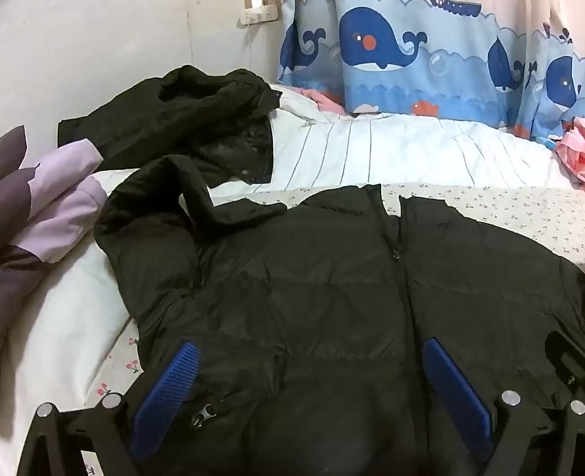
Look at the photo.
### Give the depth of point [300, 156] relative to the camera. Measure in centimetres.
It's about 62.0 centimetres away.

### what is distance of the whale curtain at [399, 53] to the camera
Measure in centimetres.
That's 69.5 centimetres.

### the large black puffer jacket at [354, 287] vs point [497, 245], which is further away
Point [497, 245] is farther.

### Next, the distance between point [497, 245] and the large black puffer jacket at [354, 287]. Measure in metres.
They're about 0.220 metres apart.

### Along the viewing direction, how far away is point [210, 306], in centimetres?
21.9 centimetres.

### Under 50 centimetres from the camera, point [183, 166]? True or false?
True

